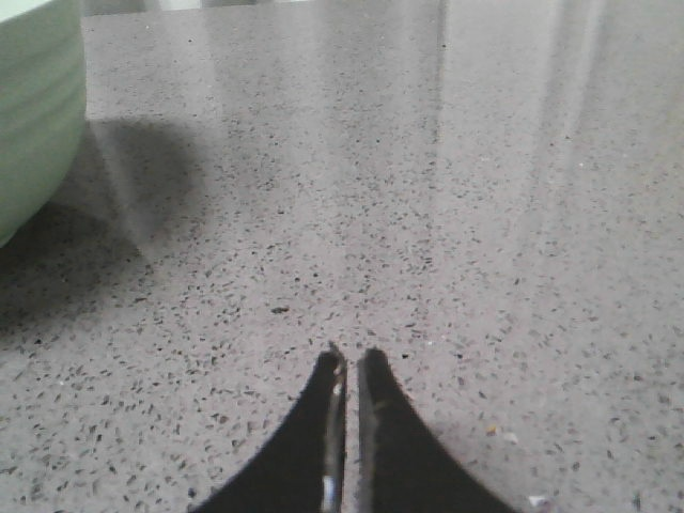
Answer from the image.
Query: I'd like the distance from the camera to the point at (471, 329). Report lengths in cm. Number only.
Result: 17.7
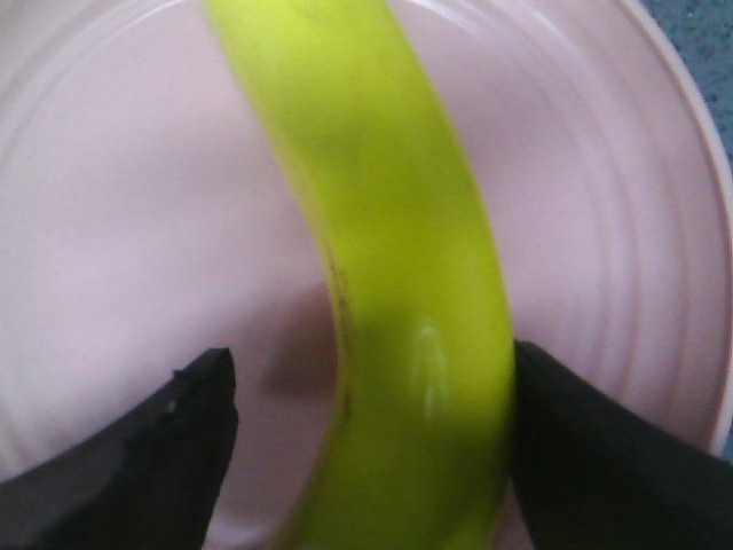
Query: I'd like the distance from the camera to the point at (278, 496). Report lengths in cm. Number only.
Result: 13.3
